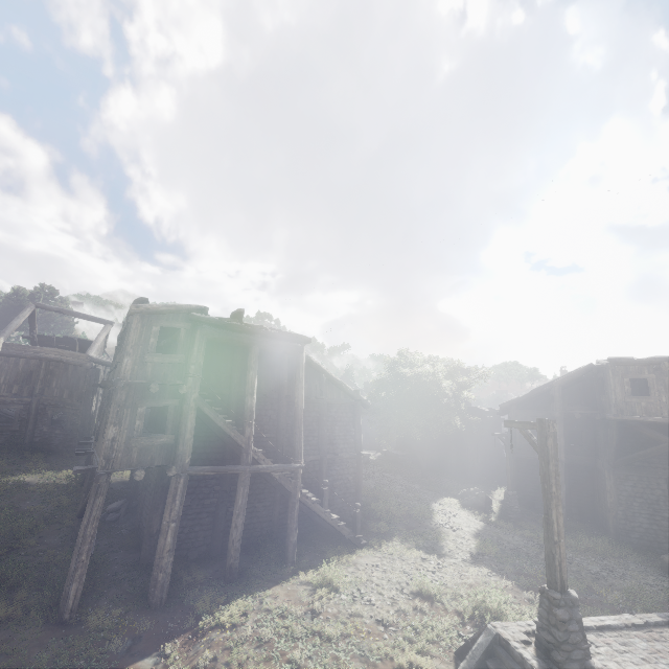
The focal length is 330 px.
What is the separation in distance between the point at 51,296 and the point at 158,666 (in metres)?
69.5

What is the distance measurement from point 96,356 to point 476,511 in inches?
1024

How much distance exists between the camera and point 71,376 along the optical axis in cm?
2112

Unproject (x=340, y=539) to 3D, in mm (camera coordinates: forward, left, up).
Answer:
(16141, -277, -9911)

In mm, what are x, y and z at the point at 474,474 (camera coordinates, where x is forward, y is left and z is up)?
(30672, -12796, -12796)

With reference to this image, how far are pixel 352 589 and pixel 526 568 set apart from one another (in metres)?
7.76

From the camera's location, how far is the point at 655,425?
1798 centimetres

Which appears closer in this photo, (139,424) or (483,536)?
(139,424)

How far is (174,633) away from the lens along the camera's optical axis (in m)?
9.52

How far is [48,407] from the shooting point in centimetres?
2033

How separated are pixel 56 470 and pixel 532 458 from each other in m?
28.5

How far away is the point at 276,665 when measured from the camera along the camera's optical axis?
8.27 meters

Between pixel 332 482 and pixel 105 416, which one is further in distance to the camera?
pixel 332 482

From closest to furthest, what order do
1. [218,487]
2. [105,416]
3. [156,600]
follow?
[156,600], [105,416], [218,487]

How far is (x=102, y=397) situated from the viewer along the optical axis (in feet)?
56.0

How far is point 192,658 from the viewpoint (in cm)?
864

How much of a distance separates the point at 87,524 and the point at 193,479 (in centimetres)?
411

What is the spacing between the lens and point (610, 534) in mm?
17781

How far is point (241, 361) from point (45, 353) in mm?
14317

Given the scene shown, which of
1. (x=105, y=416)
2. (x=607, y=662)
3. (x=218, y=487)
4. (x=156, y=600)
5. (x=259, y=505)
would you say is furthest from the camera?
(x=259, y=505)

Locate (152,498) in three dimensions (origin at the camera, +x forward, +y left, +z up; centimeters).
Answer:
(1294, 705, -633)

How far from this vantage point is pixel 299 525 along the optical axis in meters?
16.0

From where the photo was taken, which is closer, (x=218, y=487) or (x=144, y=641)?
(x=144, y=641)
